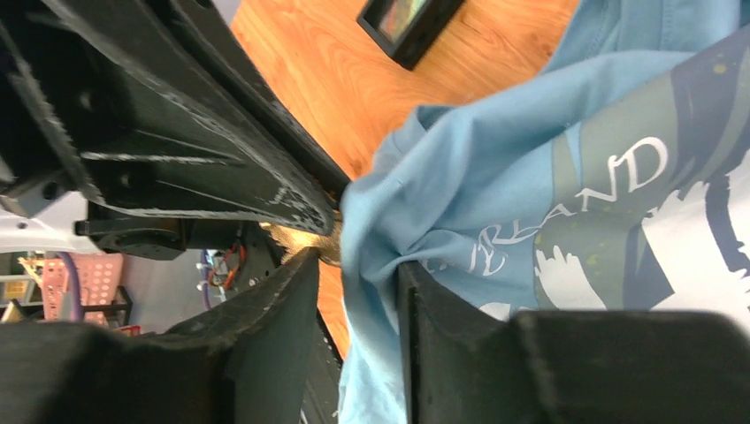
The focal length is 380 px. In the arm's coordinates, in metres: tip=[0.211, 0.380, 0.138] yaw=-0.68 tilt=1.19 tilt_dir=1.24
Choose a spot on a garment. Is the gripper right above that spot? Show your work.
Garment: at (514, 161)
Where the gripper would land: (356, 255)
Error right in the image ≈ 0.052 m
Error up in the image ≈ 0.036 m
Image right, in the arm's axes = (cos(yaw), sin(yaw)) = (cos(-0.68), sin(-0.68)) = (0.778, -0.629)
Image up, in the arm's axes = (-sin(yaw), cos(yaw)) = (0.629, 0.778)
Move = error right * image right + error up * image up = 0.052 * (0.778, -0.629) + 0.036 * (0.629, 0.778) = (0.063, -0.005) m
Target = tip + move = (0.211, 0.380) + (0.063, -0.005) = (0.274, 0.375) m
Length of the move = sqrt(0.063^2 + (-0.005)^2) = 0.063 m
Lined up (within 0.02 m)? 0.063 >= 0.02, so no
